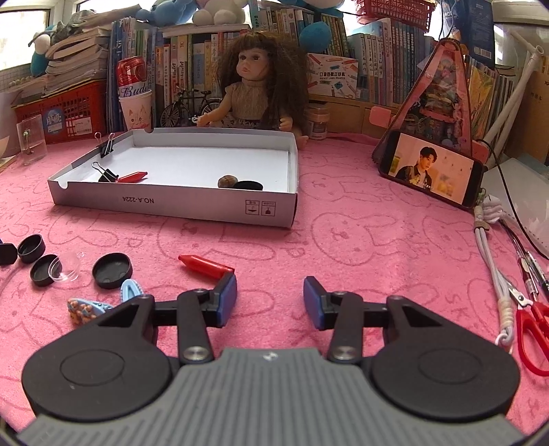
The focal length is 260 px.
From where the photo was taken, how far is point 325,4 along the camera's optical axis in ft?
1.523

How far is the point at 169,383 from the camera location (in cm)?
4.5

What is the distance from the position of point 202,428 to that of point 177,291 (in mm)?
145

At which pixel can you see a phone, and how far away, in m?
[431, 172], 0.329 m

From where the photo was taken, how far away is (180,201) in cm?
22.6

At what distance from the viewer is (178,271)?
0.183 meters

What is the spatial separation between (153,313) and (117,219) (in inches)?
7.44

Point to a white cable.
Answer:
(494, 271)

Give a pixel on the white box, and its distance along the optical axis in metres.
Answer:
(172, 205), 0.229 metres

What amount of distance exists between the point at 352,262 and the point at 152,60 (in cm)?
61.0

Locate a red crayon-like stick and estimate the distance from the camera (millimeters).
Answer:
(205, 267), 177 millimeters

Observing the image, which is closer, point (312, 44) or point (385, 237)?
point (385, 237)

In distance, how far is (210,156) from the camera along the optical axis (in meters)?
0.382

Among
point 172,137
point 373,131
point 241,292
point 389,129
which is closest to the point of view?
point 241,292

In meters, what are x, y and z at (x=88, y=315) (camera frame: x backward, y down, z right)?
(-0.121, 0.060, -0.115)

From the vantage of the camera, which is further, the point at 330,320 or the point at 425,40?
the point at 425,40

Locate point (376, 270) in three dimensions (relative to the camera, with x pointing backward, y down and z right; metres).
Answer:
(-0.196, 0.043, 0.087)

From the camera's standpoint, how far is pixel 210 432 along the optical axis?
3.3 centimetres

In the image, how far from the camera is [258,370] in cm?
5.0

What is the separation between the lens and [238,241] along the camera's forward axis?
0.219 meters

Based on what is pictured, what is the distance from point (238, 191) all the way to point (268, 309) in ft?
0.341
